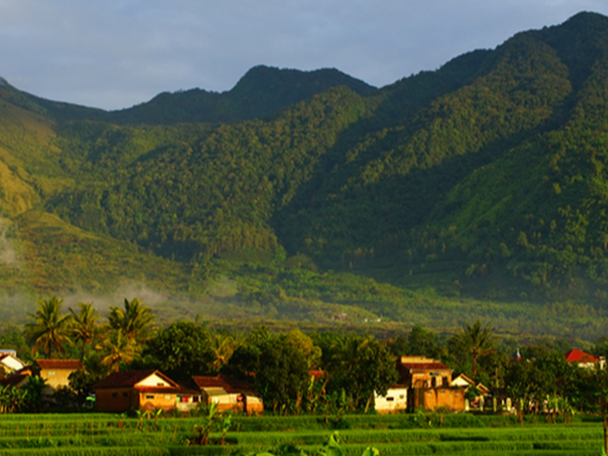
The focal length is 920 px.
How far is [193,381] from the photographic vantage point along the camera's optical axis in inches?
3015

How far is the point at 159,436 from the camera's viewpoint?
162ft

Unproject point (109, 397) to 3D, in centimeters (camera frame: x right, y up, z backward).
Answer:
(-1501, -1308, -7079)

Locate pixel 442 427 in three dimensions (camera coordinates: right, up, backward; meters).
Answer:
(9.82, -14.19, -65.73)

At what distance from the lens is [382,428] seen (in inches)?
2462

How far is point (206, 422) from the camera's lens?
50.6 metres

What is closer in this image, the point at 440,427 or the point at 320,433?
the point at 320,433

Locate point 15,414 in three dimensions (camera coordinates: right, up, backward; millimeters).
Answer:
(-20686, -13412, -65766)

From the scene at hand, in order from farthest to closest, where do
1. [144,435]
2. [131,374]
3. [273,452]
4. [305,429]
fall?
[131,374] > [305,429] > [144,435] > [273,452]

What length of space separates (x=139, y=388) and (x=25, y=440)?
2308 centimetres

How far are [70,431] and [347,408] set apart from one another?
109 ft

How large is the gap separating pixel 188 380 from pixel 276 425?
68.3 ft

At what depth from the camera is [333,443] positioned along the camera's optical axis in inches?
658

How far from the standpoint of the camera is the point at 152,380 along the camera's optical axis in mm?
69487

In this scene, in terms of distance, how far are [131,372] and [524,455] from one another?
3453 cm

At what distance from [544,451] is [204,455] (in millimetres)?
17256

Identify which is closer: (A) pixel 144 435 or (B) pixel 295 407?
(A) pixel 144 435

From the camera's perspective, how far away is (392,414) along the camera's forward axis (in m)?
76.2

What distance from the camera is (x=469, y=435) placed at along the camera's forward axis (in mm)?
57497

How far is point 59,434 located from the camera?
49.8 m

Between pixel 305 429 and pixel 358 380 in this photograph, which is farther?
pixel 358 380

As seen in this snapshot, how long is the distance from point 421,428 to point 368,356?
16866 millimetres

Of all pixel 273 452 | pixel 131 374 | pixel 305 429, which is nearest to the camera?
pixel 273 452
